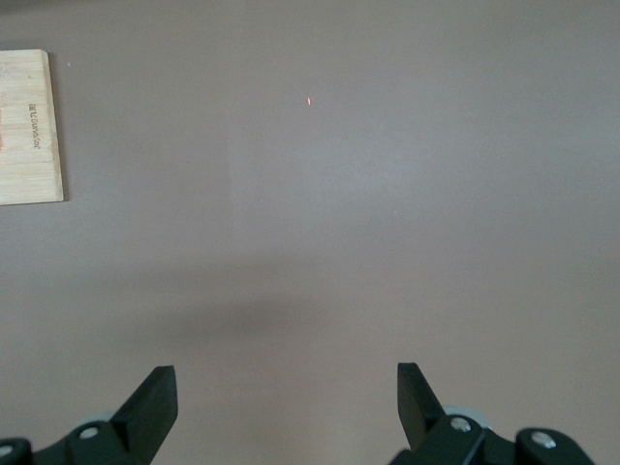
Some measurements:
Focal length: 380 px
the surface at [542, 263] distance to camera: 63.1 cm
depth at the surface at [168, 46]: 59.9 cm
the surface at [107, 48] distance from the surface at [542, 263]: 80.0 cm
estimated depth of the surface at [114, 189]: 61.4 cm
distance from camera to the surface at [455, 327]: 63.7 cm
